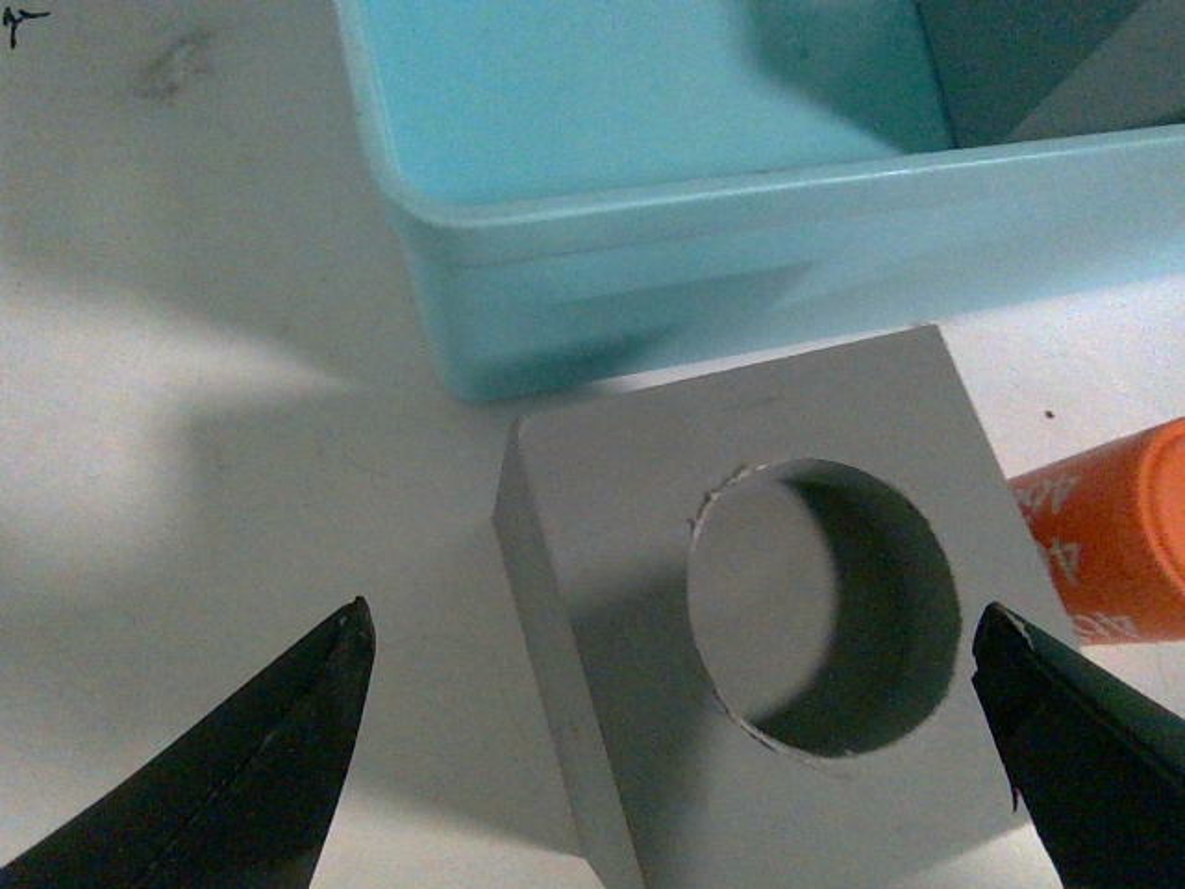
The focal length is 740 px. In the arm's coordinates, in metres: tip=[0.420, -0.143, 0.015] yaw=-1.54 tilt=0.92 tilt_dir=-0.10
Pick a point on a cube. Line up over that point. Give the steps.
Cube: at (611, 576)
Spot straight below the gripper: (629, 628)
Offset right in the image ≈ -0.003 m
Offset up in the image ≈ 0.008 m
Image right, in the arm's axes = (cos(yaw), sin(yaw)) = (cos(-1.54), sin(-1.54)) = (0.031, -1.000)
Image up, in the arm's axes = (-sin(yaw), cos(yaw)) = (1.000, 0.031)
Move = offset right × image right + offset up × image up = -0.003 × (0.031, -1.000) + 0.008 × (1.000, 0.031) = (0.008, 0.003) m
New position = tip + move = (0.420, -0.143) + (0.008, 0.003) = (0.428, -0.140) m
Distance to move = √(0.008² + 0.003²) = 0.009 m
Already lined up (within 0.02 m)? 0.009 < 0.02, so yes
